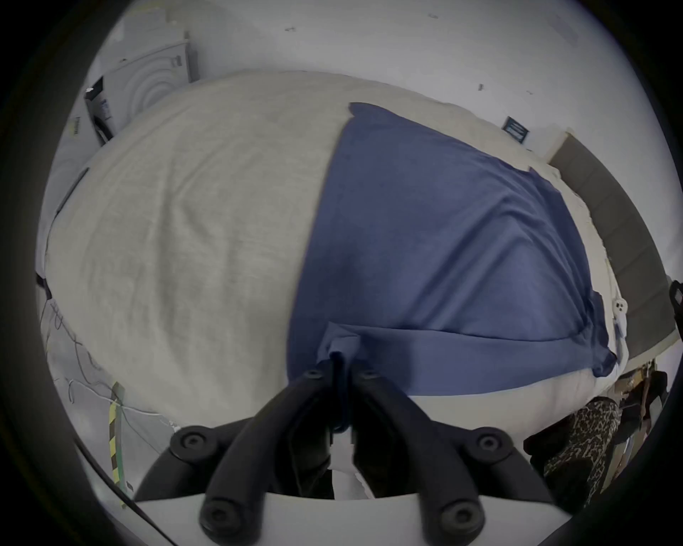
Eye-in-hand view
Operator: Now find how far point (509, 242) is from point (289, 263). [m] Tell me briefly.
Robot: Going straight from point (289, 263) to point (509, 242) covers 0.250 meters.
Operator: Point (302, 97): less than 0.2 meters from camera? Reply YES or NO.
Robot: NO
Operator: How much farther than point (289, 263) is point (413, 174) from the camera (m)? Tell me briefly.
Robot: Along the optical axis, point (413, 174) is offset behind point (289, 263) by 0.079 meters.
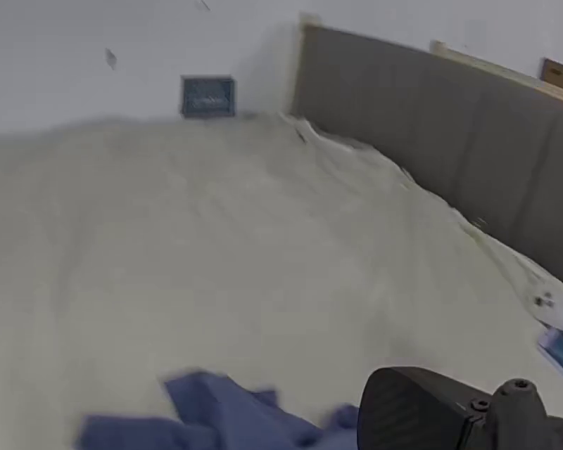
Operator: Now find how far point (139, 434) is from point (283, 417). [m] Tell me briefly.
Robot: Going straight from point (283, 417) to point (139, 434) covers 0.142 meters.
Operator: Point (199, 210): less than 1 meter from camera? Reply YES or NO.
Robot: YES
